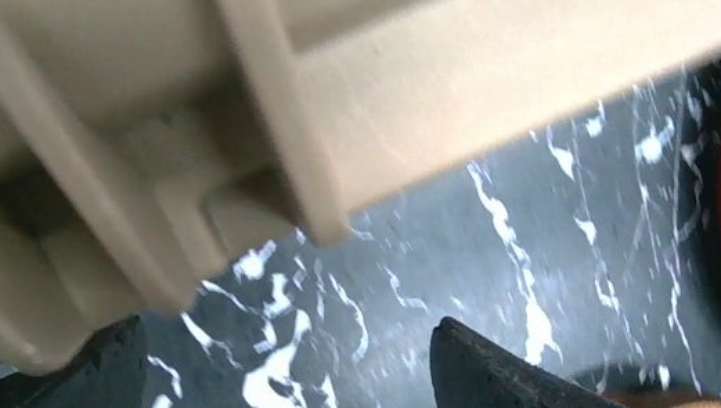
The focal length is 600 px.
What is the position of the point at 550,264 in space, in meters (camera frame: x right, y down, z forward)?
(0.086, 0.029, 0.285)

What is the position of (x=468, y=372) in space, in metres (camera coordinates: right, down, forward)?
(0.021, 0.033, 0.118)

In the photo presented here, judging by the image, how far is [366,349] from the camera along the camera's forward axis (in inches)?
10.72

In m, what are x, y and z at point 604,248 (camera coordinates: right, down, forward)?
(0.112, 0.021, 0.289)

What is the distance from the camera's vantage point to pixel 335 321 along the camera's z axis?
0.269 meters

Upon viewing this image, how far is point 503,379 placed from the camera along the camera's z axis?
10.1 centimetres

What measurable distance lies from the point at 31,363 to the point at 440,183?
22.5cm

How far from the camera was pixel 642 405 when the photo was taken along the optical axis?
27.5cm

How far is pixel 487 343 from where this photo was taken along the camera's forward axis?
12.4 cm

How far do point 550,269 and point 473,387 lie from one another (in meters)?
0.183

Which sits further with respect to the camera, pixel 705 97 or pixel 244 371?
pixel 705 97

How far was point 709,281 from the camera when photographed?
11.77 inches

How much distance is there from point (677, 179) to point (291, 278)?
184 millimetres

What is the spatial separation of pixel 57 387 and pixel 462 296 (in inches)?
8.36

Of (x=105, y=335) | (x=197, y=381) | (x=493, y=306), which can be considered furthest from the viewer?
(x=493, y=306)

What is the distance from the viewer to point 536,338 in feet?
0.938

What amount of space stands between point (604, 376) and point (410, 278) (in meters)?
0.107

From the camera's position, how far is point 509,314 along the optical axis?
0.929ft

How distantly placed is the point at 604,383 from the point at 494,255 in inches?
3.33

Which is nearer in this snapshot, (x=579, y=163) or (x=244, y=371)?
(x=244, y=371)

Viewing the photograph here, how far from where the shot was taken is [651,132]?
0.953ft

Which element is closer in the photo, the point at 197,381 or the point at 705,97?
the point at 197,381

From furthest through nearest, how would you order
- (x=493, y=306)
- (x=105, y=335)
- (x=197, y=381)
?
(x=493, y=306) → (x=197, y=381) → (x=105, y=335)
